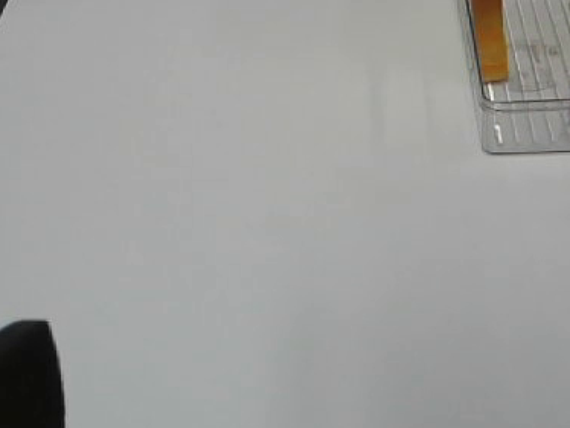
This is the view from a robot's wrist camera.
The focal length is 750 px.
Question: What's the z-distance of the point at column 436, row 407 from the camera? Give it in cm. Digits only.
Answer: 36.7

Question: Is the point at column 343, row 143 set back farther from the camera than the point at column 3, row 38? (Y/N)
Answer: N

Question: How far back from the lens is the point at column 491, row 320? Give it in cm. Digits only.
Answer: 39.2

